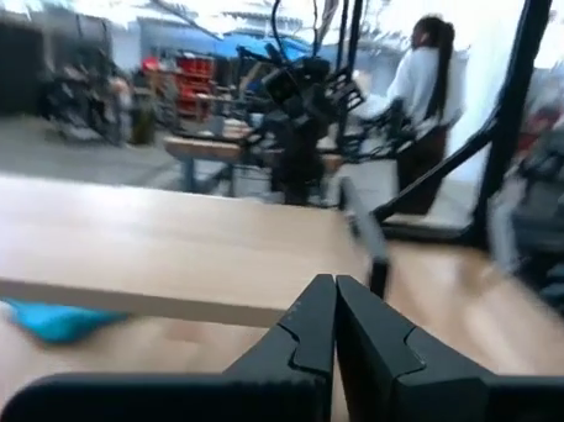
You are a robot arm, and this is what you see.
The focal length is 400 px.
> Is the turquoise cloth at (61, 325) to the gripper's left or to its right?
left
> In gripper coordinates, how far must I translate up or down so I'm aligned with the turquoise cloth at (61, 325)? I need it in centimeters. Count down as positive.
16.8
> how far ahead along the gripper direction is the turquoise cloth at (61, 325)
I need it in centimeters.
23.3
